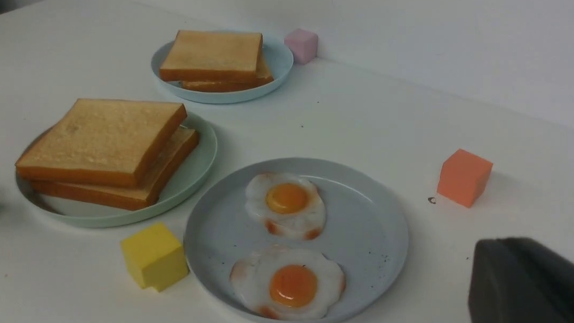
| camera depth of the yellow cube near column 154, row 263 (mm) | 364 |
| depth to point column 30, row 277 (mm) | 398 |
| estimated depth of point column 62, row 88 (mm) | 641 |
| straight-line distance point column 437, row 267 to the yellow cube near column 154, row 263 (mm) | 225 |
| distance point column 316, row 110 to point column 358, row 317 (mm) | 295 |
